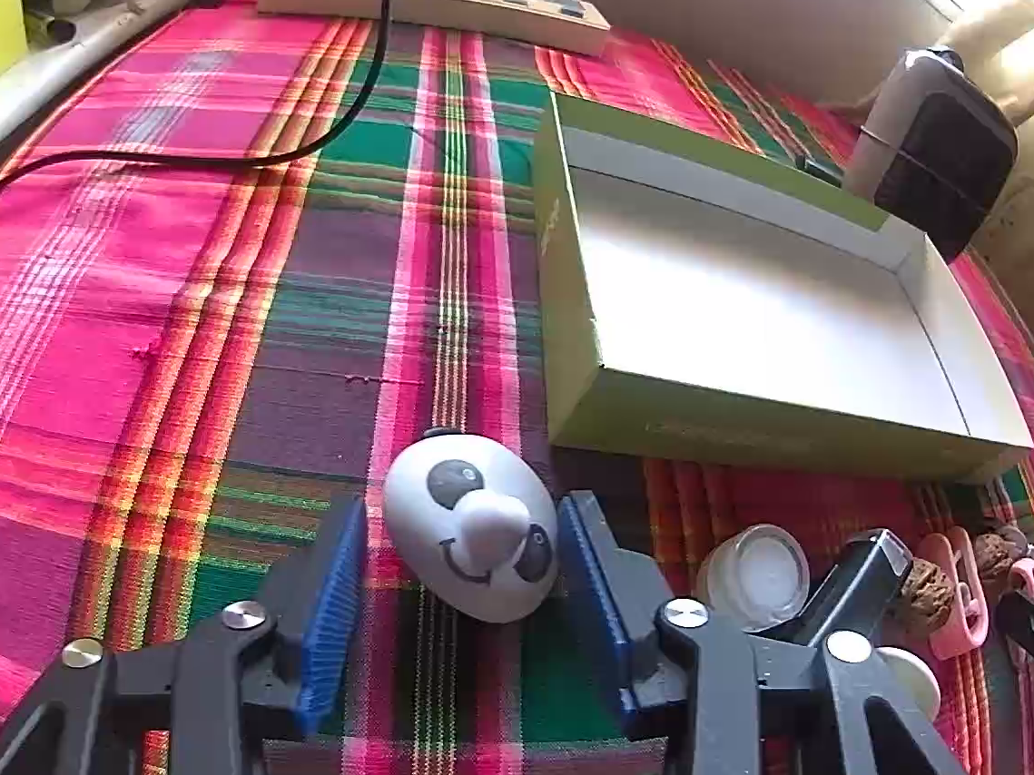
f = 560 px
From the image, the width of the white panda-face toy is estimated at 4.4 centimetres.
